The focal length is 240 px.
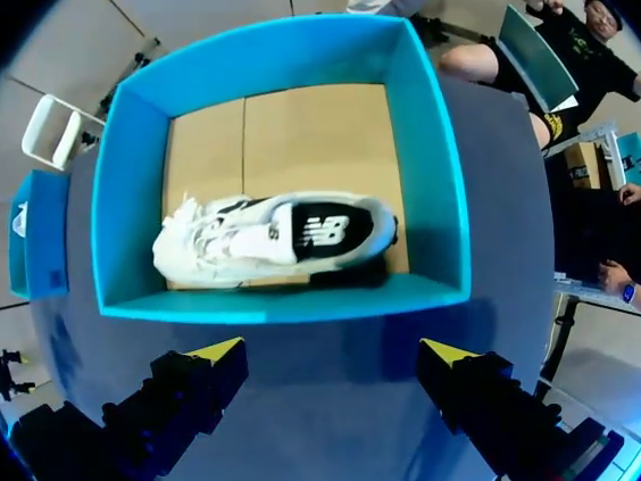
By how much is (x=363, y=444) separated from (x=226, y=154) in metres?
0.512

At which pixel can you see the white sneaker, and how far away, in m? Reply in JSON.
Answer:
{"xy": [276, 238], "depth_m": 0.198}

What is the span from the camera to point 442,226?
0.193m

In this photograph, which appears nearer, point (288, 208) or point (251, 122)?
point (288, 208)

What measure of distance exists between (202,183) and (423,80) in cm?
30.6

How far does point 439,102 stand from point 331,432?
1.511ft

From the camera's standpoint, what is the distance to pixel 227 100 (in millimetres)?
310

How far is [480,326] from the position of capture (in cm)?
28.9

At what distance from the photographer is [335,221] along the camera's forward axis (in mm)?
254

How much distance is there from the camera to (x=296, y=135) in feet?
1.003

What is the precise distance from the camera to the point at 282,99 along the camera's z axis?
0.307 metres

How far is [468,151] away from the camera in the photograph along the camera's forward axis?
299mm

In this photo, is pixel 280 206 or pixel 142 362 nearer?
pixel 280 206

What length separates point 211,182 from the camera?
1.017 ft

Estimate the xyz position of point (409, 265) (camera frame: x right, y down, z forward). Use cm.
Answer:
(11.4, 3.1, 29.0)

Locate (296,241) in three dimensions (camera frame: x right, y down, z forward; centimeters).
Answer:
(-2.6, 0.1, 25.7)

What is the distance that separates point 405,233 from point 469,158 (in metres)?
0.167
